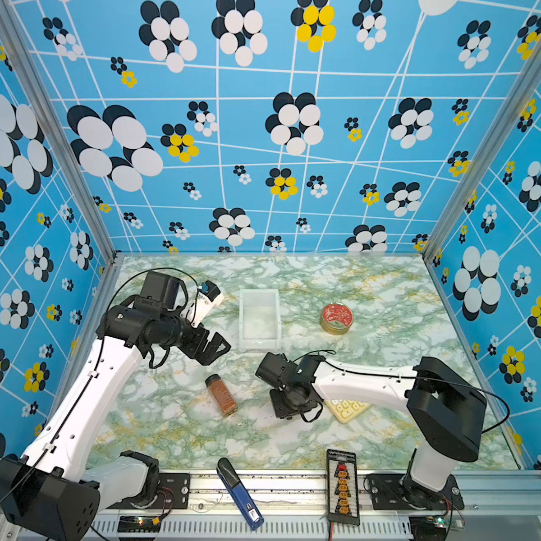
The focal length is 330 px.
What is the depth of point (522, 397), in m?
0.839
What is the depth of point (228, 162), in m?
0.996
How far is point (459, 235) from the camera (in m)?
1.085
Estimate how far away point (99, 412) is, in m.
0.443
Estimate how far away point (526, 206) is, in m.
0.830
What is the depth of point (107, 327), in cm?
49.9
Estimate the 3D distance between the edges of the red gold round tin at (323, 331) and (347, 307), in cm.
11.1
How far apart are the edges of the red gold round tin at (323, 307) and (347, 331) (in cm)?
9.9
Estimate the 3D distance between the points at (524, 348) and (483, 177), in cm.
49.6
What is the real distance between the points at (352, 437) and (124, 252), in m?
0.993
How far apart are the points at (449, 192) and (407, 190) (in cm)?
12.9
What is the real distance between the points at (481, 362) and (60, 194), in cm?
132.9
